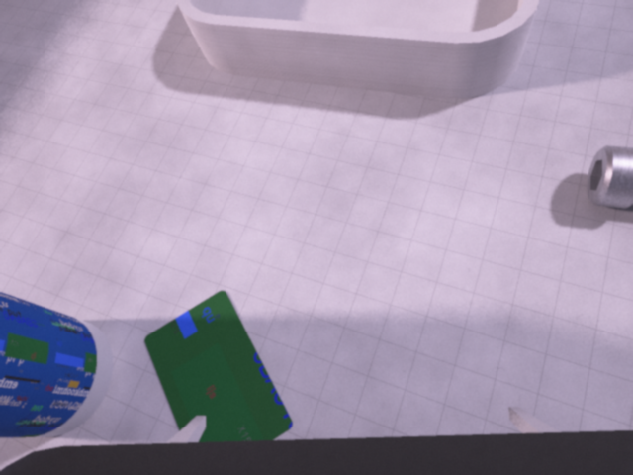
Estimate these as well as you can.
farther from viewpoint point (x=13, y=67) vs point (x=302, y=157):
point (x=13, y=67)
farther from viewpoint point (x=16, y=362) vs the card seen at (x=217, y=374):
the card seen at (x=217, y=374)
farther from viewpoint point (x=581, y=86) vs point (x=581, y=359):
point (x=581, y=86)
